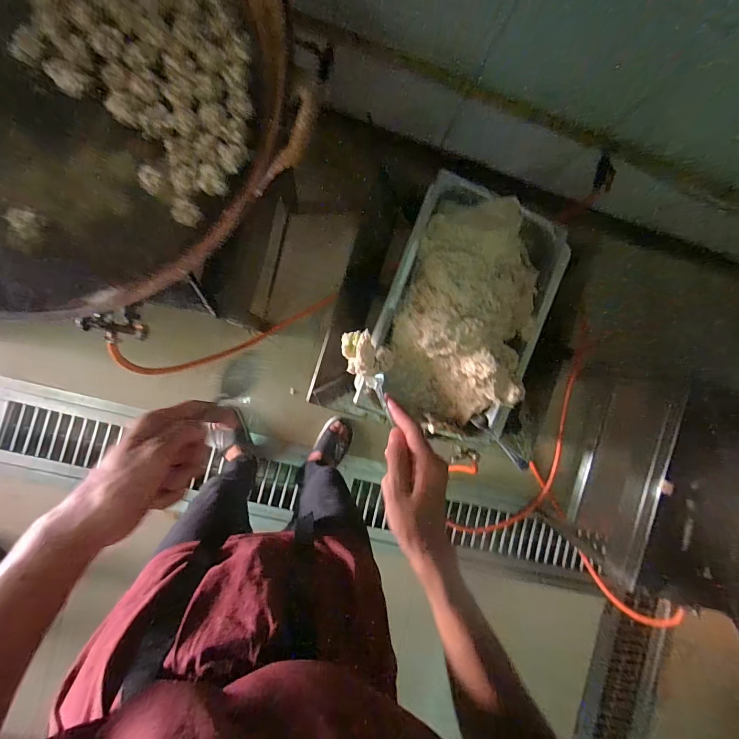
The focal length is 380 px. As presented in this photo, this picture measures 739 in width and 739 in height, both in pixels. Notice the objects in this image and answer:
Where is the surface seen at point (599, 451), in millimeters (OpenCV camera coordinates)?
(841, 300, 1373)

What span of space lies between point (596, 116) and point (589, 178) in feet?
0.327

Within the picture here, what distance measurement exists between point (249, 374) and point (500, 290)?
39.81 inches

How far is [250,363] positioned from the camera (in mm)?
1446

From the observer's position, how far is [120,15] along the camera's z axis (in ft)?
1.774

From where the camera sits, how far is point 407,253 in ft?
2.667

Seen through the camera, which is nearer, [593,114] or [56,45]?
[56,45]

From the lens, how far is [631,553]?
114.3 cm

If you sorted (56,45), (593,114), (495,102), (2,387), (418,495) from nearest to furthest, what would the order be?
(418,495), (56,45), (593,114), (495,102), (2,387)

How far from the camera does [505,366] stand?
79.6cm

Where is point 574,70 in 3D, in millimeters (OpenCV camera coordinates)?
(363, -531, 666)

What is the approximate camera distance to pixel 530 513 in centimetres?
164.5

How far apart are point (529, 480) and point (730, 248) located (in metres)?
1.264

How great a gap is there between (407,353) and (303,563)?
0.491 metres

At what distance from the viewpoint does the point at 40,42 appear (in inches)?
20.58

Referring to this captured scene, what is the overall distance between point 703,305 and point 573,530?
3.675ft

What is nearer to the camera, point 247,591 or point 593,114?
point 247,591

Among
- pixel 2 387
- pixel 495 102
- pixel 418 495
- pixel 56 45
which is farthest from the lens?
pixel 2 387

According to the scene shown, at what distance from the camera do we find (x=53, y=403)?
1.424 meters

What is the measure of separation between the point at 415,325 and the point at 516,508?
4.091 ft

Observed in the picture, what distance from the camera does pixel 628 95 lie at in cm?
62.2

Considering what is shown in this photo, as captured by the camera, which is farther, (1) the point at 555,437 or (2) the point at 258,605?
(1) the point at 555,437

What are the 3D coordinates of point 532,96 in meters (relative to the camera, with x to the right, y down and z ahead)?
(0.315, -0.529, 0.726)
